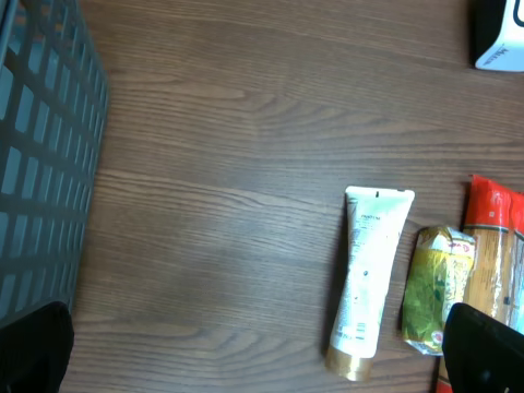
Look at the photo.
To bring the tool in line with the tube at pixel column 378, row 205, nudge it right.
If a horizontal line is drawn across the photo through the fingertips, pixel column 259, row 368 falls below it.
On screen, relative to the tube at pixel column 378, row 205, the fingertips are lower.
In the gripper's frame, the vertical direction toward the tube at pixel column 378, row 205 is down.
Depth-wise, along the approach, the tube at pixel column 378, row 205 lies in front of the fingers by 11 inches.
